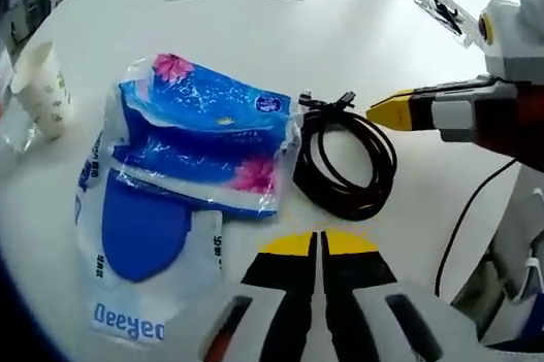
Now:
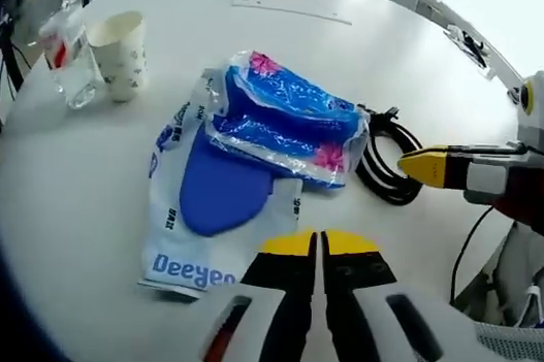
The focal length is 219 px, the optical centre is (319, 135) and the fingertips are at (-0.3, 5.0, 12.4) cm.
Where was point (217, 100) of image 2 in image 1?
[117, 126]
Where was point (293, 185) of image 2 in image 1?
[212, 218]
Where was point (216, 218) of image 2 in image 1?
[137, 264]
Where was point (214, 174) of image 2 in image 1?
[130, 214]
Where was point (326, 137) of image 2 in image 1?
[250, 151]
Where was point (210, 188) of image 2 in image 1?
[126, 230]
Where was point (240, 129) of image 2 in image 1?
[142, 158]
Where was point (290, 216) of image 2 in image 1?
[211, 258]
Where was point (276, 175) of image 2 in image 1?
[192, 208]
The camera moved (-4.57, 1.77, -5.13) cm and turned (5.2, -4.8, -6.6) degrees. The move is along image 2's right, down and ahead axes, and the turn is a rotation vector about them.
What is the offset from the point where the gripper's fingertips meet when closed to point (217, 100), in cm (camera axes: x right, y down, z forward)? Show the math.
Match in image 1: (117, 126)
Lens distortion: too large to triangulate
Depth by eye ≈ 16.1 cm
Right of the camera ≈ -8.3 cm
Down from the camera ≈ -2.9 cm
Offset = (right, down, depth) − fingertips = (-8.3, -2.9, 16.1) − (-0.3, 5.0, 12.4) = (-8.0, -7.9, 3.7) cm
Between the fingers? no
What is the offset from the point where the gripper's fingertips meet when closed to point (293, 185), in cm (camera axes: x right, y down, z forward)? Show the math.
Match in image 1: (212, 218)
Lens distortion: too large to triangulate
Depth by eye ≈ 17.8 cm
Right of the camera = (x − centre x) × depth ÷ focal length = (293 − 319) × 17.8 ÷ 219 = -2.1 cm
Down from the camera = (y − centre y) × depth ÷ focal length = (185 − 135) × 17.8 ÷ 219 = 4.1 cm
Offset = (right, down, depth) − fingertips = (-2.1, 4.1, 17.8) − (-0.3, 5.0, 12.4) = (-1.8, -0.9, 5.4) cm
Between the fingers? no
